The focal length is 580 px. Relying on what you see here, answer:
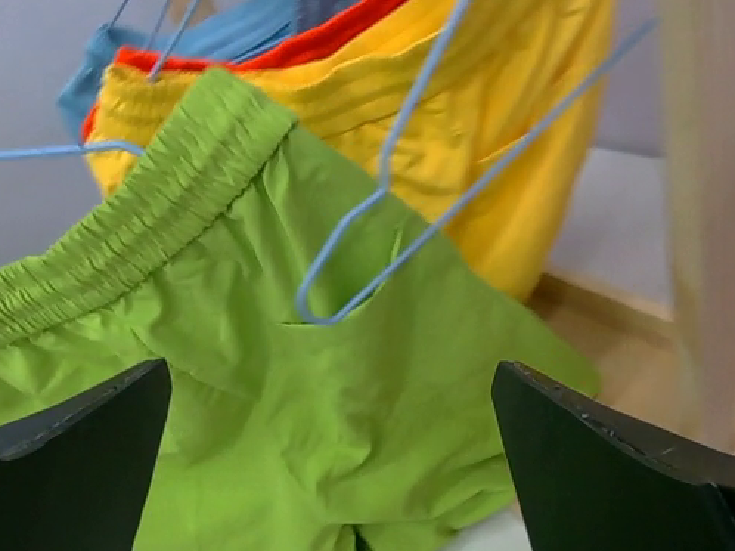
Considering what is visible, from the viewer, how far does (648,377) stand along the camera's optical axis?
1.751 ft

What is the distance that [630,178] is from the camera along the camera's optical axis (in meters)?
0.70

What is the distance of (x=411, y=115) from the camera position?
398 mm

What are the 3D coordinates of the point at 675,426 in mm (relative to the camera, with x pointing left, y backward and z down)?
(-45, -85, 22)

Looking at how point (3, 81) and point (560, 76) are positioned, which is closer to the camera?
point (560, 76)

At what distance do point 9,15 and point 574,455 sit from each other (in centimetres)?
71.3

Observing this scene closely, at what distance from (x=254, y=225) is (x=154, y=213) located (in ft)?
0.14

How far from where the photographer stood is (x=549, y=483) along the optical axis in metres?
0.12

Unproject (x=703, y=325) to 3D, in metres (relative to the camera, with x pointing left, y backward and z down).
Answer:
(-0.190, -0.332, 0.028)

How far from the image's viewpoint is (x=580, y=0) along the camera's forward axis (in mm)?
367

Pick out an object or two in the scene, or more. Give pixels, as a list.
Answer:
- green shorts (298, 421)

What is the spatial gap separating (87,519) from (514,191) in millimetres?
389

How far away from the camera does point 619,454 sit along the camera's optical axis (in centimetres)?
8.9

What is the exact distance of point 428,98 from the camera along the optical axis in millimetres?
392

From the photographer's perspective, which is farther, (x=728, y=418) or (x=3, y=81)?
(x=3, y=81)

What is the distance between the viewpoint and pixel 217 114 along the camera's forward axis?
224 mm

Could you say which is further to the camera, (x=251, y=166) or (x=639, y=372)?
(x=639, y=372)

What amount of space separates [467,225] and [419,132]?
0.09 m
